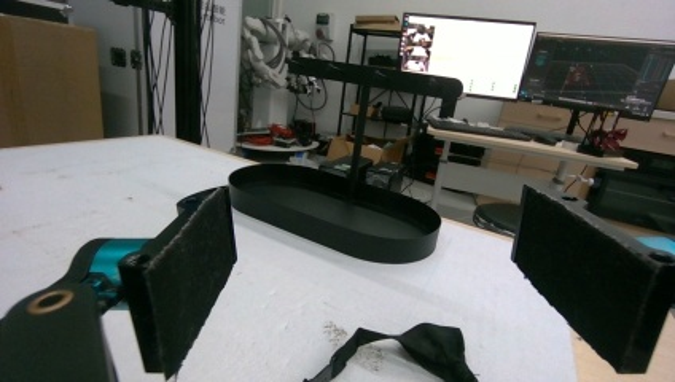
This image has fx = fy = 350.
(1) What's the range from the camera to the spot at pixel (395,323)?
A) 0.28 metres
B) 0.14 metres
C) 0.07 metres
Solution: A
(2) Farther one, the spot at pixel (86,24) or the spot at pixel (75,107)?
A) the spot at pixel (75,107)
B) the spot at pixel (86,24)
Solution: B
(3) How far off is the spot at pixel (398,101) from whoever took this picture?
A) 3.38 metres
B) 5.19 metres
Solution: A
